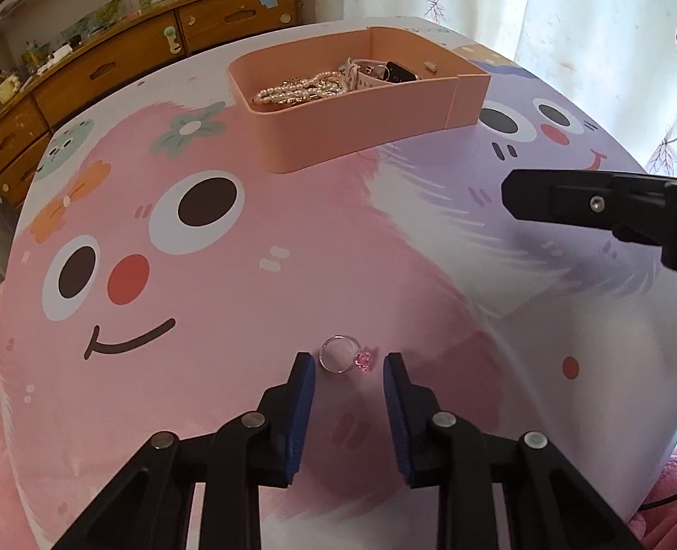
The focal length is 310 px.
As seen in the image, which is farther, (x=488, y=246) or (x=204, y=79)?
(x=204, y=79)

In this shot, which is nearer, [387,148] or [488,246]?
[488,246]

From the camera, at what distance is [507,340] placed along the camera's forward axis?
133 mm

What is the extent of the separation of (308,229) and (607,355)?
0.192m

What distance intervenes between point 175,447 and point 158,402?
0.076 metres

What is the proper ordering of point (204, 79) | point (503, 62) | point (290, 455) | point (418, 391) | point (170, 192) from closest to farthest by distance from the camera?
point (290, 455) → point (418, 391) → point (170, 192) → point (204, 79) → point (503, 62)

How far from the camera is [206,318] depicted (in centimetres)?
14.4

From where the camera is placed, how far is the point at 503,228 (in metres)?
0.166

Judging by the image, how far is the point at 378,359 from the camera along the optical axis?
0.133 m

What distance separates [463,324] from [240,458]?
0.378 ft

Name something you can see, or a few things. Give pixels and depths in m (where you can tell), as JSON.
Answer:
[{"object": "pink tray", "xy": [358, 128], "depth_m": 0.184}, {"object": "cartoon-printed tablecloth", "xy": [408, 273], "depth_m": 0.153}, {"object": "curtain", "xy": [584, 37]}, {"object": "ring", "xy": [343, 356]}]

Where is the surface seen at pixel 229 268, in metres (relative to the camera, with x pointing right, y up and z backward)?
(-0.058, 0.004, -0.158)

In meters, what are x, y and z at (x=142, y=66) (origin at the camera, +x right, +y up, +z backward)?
(-0.579, 0.605, -0.607)

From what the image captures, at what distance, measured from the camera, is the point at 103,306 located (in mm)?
148

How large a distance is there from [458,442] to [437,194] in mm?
151

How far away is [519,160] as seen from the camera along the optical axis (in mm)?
199

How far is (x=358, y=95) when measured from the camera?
163 millimetres

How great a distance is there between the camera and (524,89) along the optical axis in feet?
0.888
